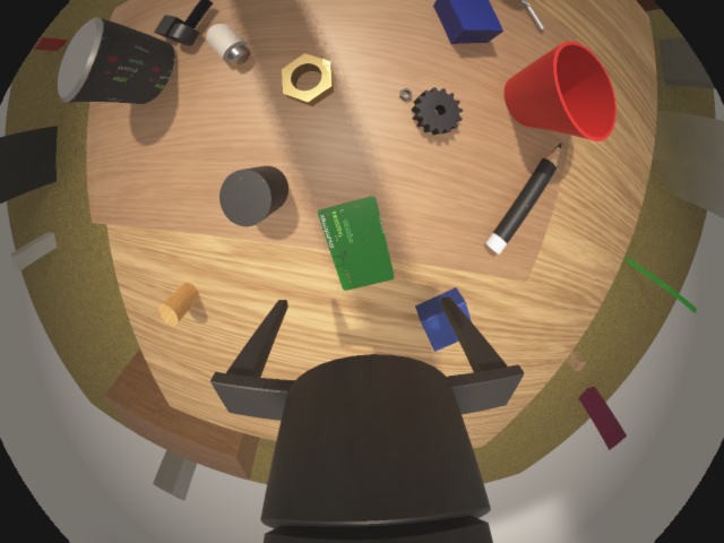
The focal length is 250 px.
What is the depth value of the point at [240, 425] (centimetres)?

39.7 centimetres

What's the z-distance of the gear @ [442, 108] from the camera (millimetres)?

162 millimetres

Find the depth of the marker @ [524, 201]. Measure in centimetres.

19.6 centimetres

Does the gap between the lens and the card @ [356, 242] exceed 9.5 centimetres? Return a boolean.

true

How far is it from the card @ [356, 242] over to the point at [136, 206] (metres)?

0.269 metres

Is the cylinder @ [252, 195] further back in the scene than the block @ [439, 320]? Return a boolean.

false

